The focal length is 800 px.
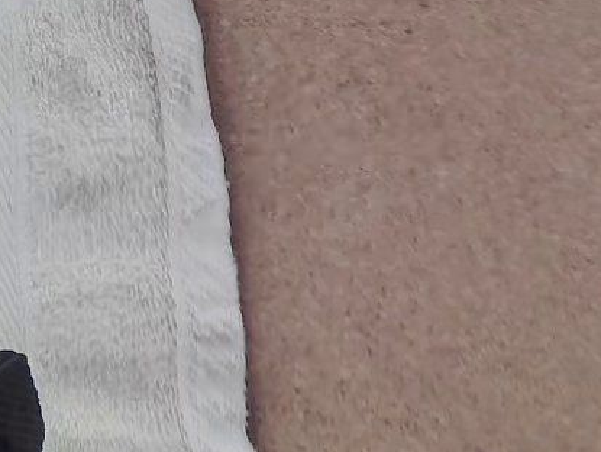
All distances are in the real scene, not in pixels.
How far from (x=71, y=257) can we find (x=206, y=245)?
0.041 m

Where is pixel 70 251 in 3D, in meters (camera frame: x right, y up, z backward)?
(-0.064, -0.007, -0.211)

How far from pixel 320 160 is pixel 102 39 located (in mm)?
73

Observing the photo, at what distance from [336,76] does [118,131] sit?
61 mm

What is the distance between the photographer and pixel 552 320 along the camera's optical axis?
18.7cm

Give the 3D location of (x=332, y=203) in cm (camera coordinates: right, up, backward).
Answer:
(0.8, 0.6, -19.9)

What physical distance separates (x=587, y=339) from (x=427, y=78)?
0.076m

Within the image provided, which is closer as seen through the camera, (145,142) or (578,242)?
(578,242)

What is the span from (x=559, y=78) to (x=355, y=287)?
73mm

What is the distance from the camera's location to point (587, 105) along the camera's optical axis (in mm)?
187

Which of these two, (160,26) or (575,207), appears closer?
(575,207)

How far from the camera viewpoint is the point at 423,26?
19.6cm

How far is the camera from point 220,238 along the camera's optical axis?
0.200 metres

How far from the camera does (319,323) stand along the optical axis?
198mm

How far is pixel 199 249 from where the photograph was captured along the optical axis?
0.661 feet

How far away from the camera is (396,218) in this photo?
19.6 cm

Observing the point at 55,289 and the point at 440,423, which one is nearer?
the point at 440,423

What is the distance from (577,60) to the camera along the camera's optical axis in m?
0.188

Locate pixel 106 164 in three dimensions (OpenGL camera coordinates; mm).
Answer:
(-53, 16, -212)

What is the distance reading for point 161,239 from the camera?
20.5 centimetres
